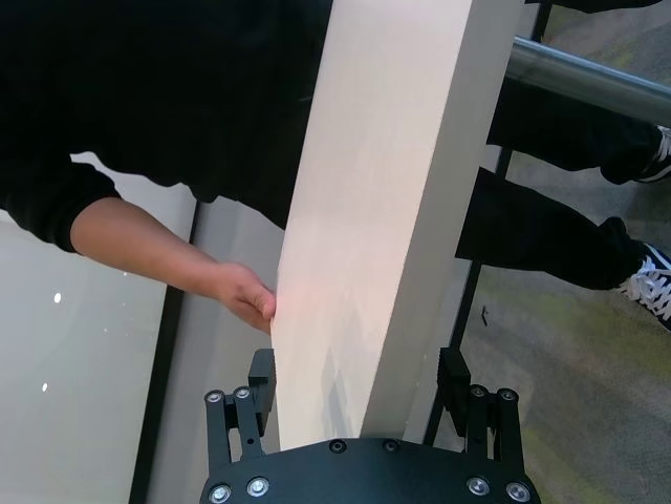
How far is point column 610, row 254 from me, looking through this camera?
Approximately 77.2 centimeters.
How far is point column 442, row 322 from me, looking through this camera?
Approximately 155.0 centimeters.
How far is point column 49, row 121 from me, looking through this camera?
Approximately 52.3 centimeters.
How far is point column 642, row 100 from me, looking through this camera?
Approximately 32.3 centimeters.
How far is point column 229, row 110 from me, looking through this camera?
Approximately 54.7 centimeters.
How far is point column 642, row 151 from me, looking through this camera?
Approximately 77.8 centimeters.
